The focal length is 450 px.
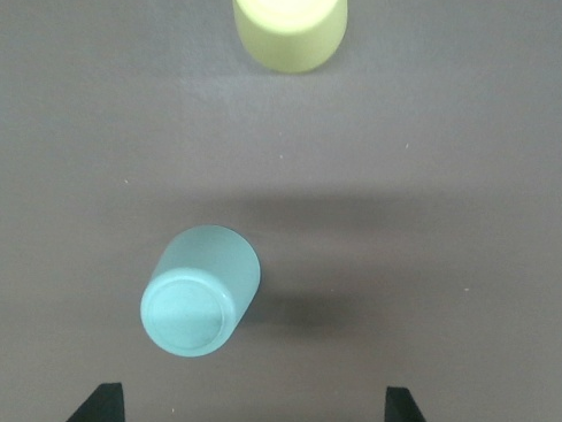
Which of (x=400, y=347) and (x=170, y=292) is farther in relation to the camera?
(x=400, y=347)

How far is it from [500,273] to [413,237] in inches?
2.85

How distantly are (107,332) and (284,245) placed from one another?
0.159 m

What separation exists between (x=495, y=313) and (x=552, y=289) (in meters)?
0.045

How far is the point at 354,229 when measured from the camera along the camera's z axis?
12.89 inches

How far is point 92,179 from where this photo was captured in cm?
32.9

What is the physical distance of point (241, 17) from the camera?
24.7 centimetres

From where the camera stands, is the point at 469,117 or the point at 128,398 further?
the point at 128,398

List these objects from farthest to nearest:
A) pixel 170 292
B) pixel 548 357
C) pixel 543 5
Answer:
pixel 548 357 → pixel 543 5 → pixel 170 292

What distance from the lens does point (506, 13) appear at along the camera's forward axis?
0.978 feet

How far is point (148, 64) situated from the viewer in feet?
1.029

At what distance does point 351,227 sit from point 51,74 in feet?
0.782

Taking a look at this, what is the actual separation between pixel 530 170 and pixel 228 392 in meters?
0.286

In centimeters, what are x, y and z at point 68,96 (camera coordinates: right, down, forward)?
(-15.0, -8.1, 31.9)

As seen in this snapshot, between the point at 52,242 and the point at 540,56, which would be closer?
the point at 540,56

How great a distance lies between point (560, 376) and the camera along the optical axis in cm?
34.0

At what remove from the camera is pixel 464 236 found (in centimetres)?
32.4

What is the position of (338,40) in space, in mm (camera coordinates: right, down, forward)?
(37, -110, 292)

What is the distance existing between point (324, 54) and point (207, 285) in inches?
6.48

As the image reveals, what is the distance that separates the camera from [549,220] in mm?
320

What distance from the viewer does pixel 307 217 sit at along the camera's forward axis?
328 mm

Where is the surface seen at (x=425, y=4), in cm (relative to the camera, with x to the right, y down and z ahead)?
(9.6, -13.7, 29.9)

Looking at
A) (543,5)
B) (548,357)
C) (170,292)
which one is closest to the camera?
(170,292)
